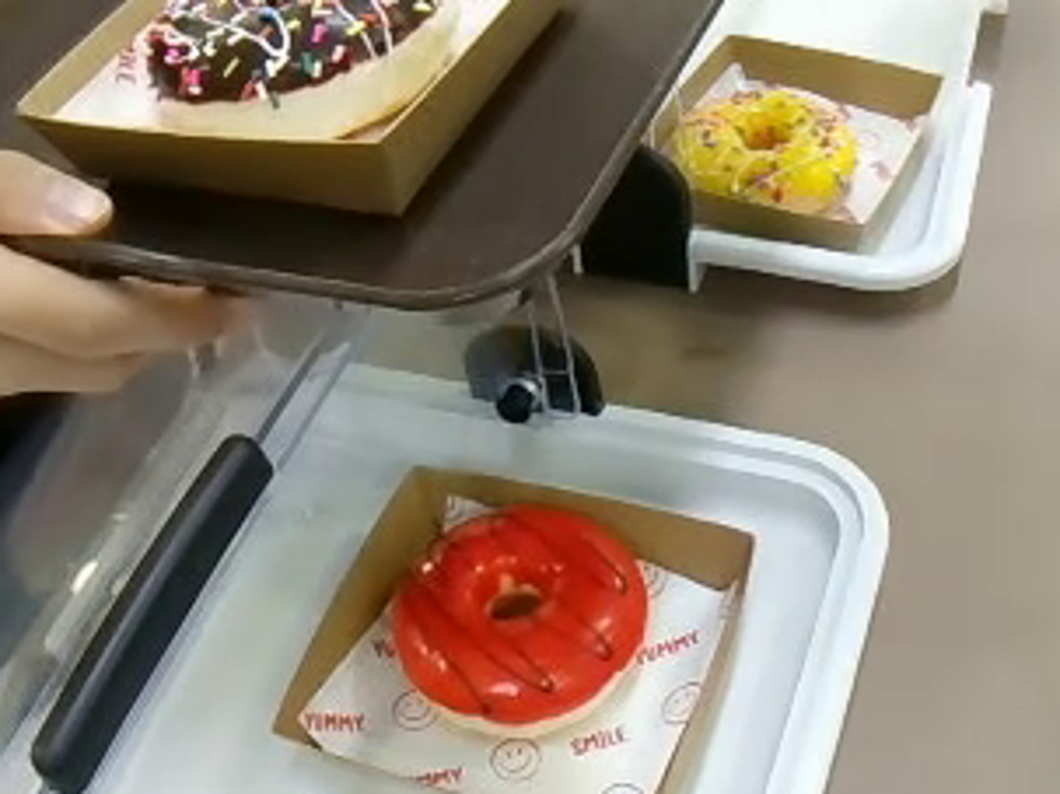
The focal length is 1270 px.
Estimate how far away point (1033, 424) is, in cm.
53.4
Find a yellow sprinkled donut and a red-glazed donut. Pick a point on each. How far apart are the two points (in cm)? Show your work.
Yellow sprinkled donut: pixel (760, 145), depth: about 62.4 cm
Red-glazed donut: pixel (519, 617), depth: about 45.7 cm
Gap in the image plane: about 26.0 cm
Depth gap = 62.4 - 45.7 = 16.7 cm
Distance = sqrt(gap in the image plane^2 + depth gap^2) = sqrt(26.0^2 + 16.7^2) = 30.9 cm
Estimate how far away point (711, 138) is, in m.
0.62
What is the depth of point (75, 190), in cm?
28.4
